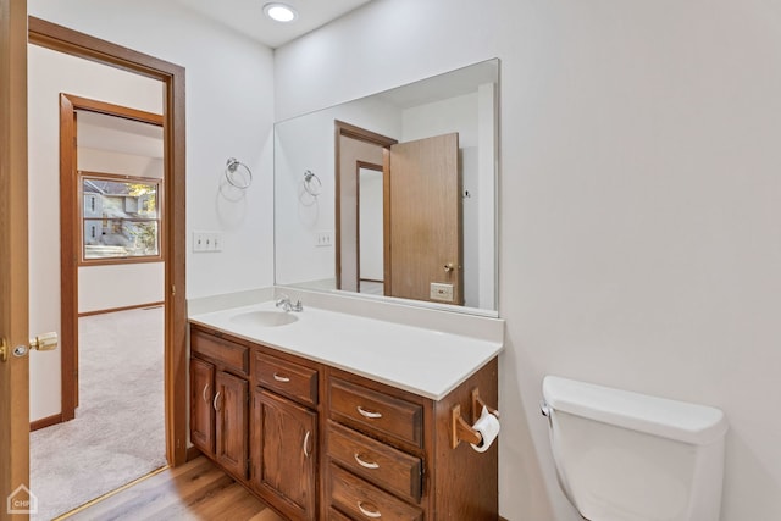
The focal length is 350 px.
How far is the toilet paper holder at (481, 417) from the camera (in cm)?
116.8
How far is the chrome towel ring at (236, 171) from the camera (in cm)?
221.1
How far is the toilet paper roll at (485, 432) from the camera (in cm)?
115.7
